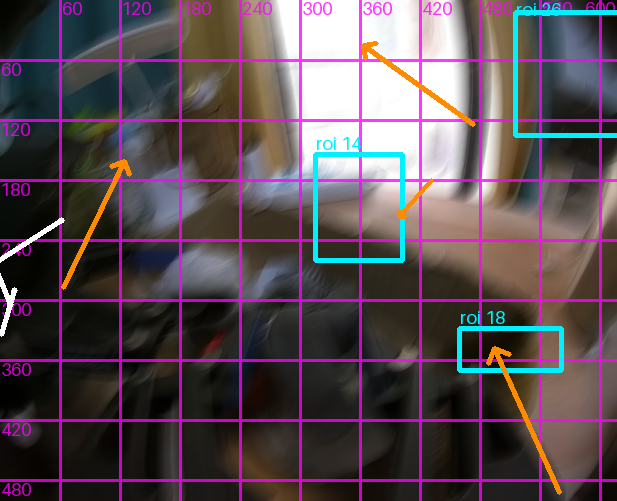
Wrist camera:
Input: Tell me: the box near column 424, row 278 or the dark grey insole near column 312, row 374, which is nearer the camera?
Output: dark grey insole
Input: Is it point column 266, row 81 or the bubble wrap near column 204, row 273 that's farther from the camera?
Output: point column 266, row 81
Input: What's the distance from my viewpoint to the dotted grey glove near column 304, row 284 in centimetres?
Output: 13.9
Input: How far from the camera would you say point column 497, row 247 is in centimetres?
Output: 20.2
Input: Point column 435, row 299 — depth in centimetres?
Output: 12.1
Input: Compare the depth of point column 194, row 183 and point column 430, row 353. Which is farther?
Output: point column 194, row 183
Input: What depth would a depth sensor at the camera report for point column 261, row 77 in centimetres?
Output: 38.1
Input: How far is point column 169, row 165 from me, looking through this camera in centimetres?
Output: 35.7
